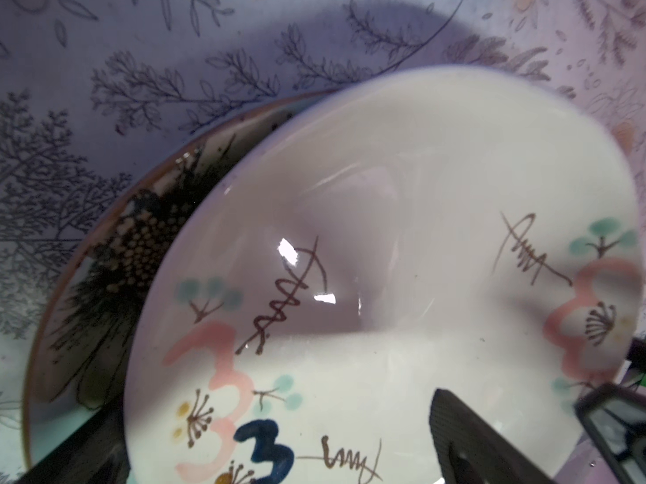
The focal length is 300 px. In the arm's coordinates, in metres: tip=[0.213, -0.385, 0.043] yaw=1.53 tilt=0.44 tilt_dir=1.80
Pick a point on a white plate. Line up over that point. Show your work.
White plate: at (411, 251)
Where the gripper would land: (269, 375)
Gap right in the image ~ 0.054 m
Gap up in the image ~ 0.038 m
Image right, in the arm's axes = (cos(yaw), sin(yaw)) = (cos(1.53), sin(1.53)) = (0.041, 0.999)
Image up, in the arm's axes = (-sin(yaw), cos(yaw)) = (-0.999, 0.041)
Move = gap right * image right + gap up * image up = 0.054 * (0.041, 0.999) + 0.038 * (-0.999, 0.041) = (-0.036, 0.056) m
Goal = tip + move = (0.213, -0.385) + (-0.036, 0.056) = (0.177, -0.329) m
Length of the move = sqrt((-0.036)**2 + 0.056**2) = 0.067 m
Already lined up (within 0.02 m)? 0.067 >= 0.02, so no
